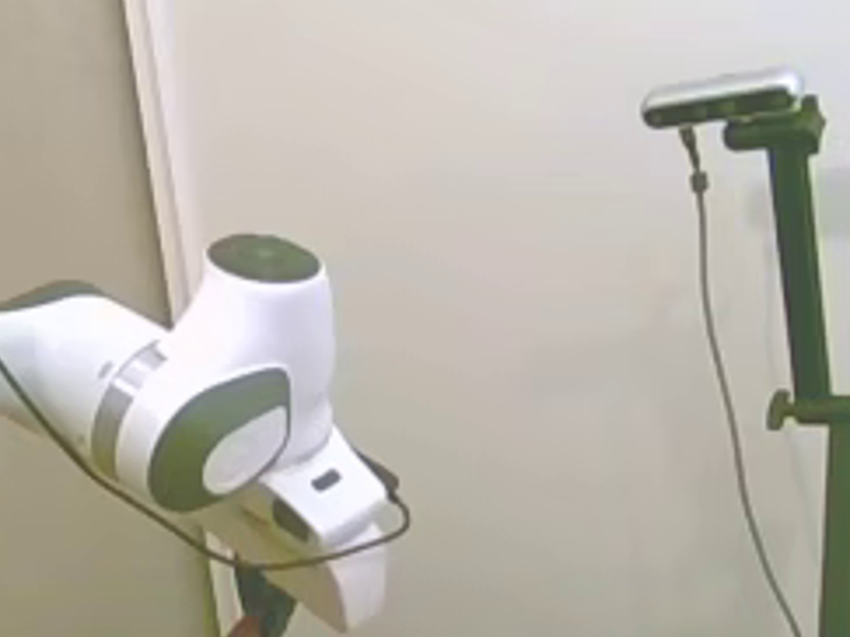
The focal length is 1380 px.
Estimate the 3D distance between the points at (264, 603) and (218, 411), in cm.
26.2
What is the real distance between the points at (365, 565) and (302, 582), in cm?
5.4
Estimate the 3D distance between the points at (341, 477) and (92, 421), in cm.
18.1
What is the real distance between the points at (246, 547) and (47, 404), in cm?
21.2
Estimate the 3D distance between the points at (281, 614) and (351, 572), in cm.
13.7
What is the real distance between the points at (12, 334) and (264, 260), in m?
0.15
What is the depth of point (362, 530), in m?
0.91
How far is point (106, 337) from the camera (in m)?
0.81
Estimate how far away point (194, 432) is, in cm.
77.7
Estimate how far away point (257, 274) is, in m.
0.80
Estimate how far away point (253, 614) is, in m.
1.03
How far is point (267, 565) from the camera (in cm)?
96.5
